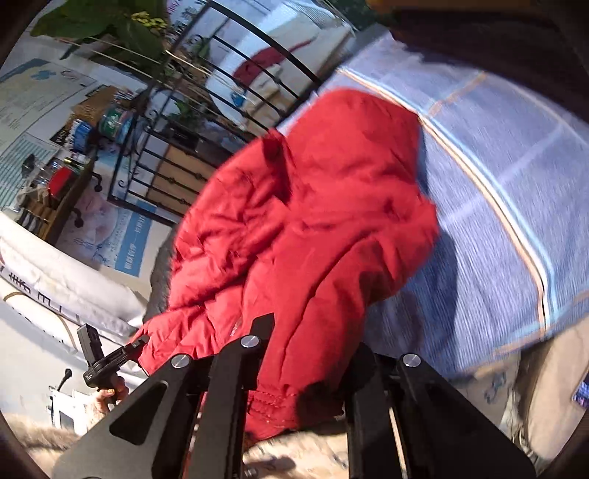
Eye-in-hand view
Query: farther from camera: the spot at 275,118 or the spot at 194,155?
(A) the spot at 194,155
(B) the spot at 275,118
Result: (B) the spot at 275,118
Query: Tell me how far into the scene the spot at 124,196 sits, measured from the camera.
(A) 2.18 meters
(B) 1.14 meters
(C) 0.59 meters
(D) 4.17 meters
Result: (B) 1.14 meters
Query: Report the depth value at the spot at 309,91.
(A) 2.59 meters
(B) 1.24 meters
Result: (B) 1.24 meters
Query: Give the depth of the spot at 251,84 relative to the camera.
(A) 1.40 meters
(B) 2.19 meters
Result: (A) 1.40 meters
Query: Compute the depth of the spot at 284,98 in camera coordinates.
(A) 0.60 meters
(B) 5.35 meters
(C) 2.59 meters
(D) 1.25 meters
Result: (D) 1.25 meters
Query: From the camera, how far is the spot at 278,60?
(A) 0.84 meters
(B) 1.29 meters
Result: (B) 1.29 meters
